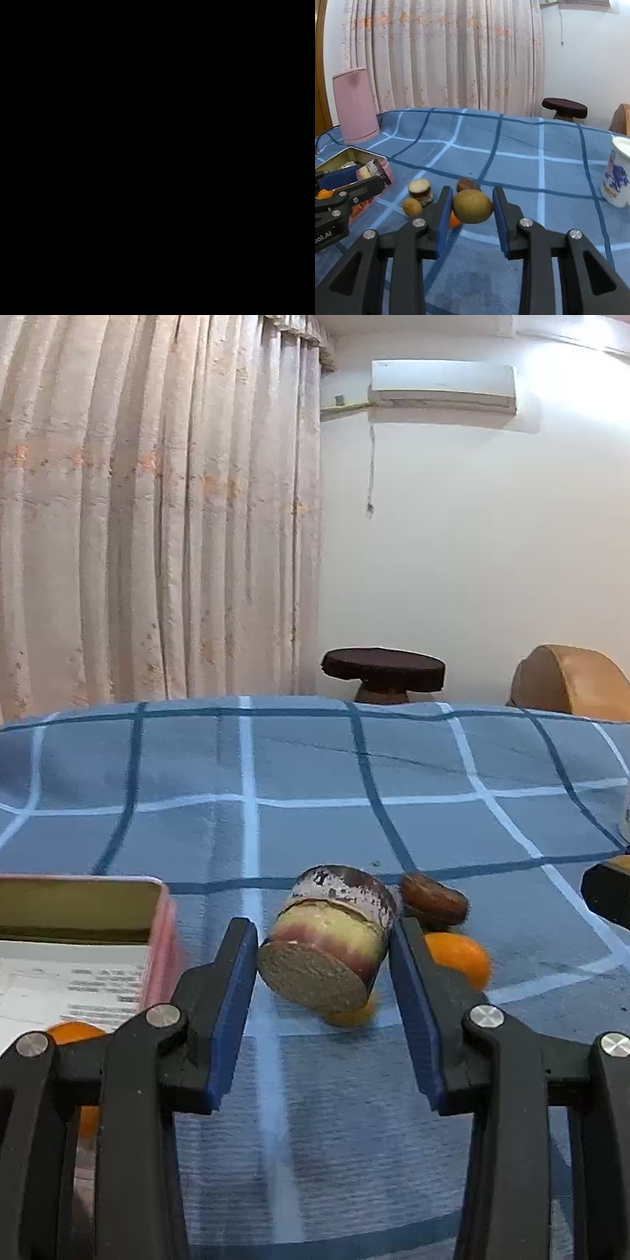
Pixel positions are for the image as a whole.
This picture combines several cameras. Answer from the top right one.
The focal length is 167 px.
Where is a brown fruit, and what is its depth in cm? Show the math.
Position in the image: (467, 184)
Opposite edges: (456, 185), (477, 183)
Size in the image = sqrt((477 - 456)^2 + (185 - 183)^2) = 21 px
Real size ≈ 3.0 cm
Distance = focal length * real size / size in the image = 167 * 3.0 / 21 = 23.9 cm
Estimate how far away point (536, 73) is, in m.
2.07
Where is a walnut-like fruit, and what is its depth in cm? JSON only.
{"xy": [412, 207], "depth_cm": 19.8}
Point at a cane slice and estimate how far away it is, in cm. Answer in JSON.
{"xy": [419, 188], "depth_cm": 22.1}
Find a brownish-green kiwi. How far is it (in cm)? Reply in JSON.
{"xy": [472, 206], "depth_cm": 10.4}
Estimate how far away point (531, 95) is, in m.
2.14
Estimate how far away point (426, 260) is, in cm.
15.0
